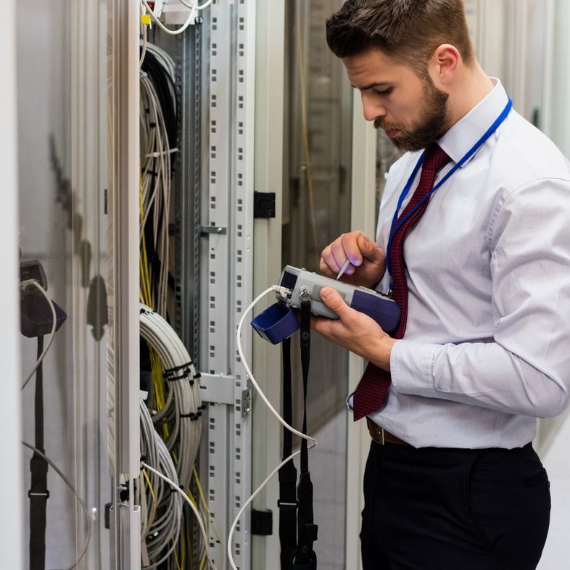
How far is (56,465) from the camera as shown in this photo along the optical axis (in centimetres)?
131

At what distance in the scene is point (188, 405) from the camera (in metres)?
2.12

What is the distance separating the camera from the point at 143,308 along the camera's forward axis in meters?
2.09

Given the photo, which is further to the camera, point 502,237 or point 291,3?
point 291,3

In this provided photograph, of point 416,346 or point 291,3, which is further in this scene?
point 291,3

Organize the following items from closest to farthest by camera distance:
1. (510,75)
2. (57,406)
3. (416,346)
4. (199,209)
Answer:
(57,406) → (416,346) → (199,209) → (510,75)

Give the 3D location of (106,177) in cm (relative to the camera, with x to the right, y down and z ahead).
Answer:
(-22, -13, 136)

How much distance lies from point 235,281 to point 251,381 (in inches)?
8.0

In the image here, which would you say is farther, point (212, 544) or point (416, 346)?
point (212, 544)

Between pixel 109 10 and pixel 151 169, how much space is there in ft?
2.51

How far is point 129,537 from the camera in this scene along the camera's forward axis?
1.47 meters

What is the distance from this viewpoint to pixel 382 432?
5.78ft

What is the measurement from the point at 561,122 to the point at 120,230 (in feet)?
12.2

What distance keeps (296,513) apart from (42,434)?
665 mm

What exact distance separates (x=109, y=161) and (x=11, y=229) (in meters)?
0.39

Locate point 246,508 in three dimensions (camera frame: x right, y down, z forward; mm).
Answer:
(-76, 437, 2206)

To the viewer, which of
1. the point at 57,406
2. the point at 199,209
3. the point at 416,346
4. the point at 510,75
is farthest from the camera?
the point at 510,75

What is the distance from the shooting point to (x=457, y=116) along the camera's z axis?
1650mm

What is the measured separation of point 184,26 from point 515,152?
0.64m

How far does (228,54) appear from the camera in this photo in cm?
207

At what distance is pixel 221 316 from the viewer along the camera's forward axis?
216cm

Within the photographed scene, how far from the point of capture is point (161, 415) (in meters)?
2.20

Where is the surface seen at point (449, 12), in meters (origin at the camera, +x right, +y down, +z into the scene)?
(0.24, -0.39, 1.58)
